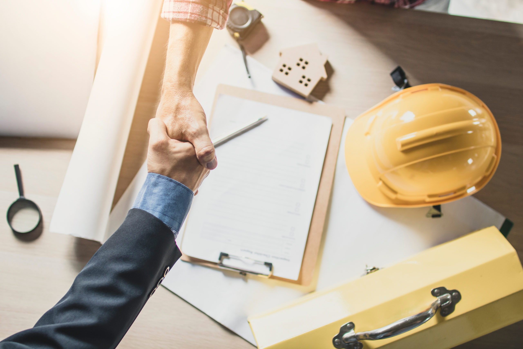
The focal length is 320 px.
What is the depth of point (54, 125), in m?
0.56
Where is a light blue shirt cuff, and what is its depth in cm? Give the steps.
Location: (165, 200)
Edge pixels: (144, 183), (186, 216)
Apparent size = √((186 − 144)² + (216 − 183)²) = 53 px
True size ≈ 7.4 cm
Depth = focal length × true size ÷ apparent size = 320 × 7.4 ÷ 53 = 44.7 cm
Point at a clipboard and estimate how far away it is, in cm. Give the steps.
Location: (322, 184)
Edge pixels: (286, 280), (298, 100)
Apparent size = √((298 − 286)² + (280 − 100)²) = 180 px
True size ≈ 32.8 cm
Depth = focal length × true size ÷ apparent size = 320 × 32.8 ÷ 180 = 58.3 cm
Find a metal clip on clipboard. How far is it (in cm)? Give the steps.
Location: (242, 270)
Edge pixels: (218, 260), (272, 271)
Apparent size = √((272 − 218)² + (271 − 260)²) = 55 px
True size ≈ 9.5 cm
Depth = focal length × true size ÷ apparent size = 320 × 9.5 ÷ 55 = 55.3 cm
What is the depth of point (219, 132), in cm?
57.3
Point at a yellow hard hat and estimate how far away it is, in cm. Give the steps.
Location: (422, 147)
Edge pixels: (347, 165), (499, 131)
Apparent size = √((499 − 347)² + (165 − 131)²) = 156 px
True size ≈ 24.0 cm
Depth = focal length × true size ÷ apparent size = 320 × 24.0 ÷ 156 = 49.2 cm
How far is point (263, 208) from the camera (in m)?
0.56
